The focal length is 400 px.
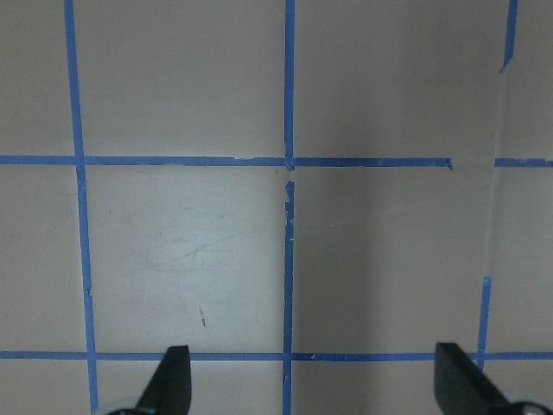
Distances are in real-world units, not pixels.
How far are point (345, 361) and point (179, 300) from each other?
8.64 inches

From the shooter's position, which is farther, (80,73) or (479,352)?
(479,352)

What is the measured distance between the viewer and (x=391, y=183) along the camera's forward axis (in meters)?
0.47

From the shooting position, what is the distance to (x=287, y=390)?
20.14 inches

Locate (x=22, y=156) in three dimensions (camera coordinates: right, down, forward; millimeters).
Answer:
(-296, -56, 455)

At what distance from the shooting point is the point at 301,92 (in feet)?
1.47

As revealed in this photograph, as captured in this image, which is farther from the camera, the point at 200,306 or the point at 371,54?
the point at 200,306

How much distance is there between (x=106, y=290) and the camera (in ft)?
1.59

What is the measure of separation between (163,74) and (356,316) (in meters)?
0.36

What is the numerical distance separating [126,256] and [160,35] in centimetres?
25.2

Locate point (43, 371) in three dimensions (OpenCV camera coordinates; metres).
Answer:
(-0.300, 0.206, 0.503)

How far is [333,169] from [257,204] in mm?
96

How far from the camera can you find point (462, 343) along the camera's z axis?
0.50 m

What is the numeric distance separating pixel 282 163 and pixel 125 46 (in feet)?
0.69

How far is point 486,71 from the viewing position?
445 mm

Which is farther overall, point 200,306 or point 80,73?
point 200,306

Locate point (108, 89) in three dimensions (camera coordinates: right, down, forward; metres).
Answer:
(-0.193, -0.129, 0.443)

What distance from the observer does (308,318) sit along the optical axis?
1.626 ft

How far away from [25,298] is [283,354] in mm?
321

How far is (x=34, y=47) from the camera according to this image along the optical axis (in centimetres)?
43.3

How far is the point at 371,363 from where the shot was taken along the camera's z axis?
1.663 feet
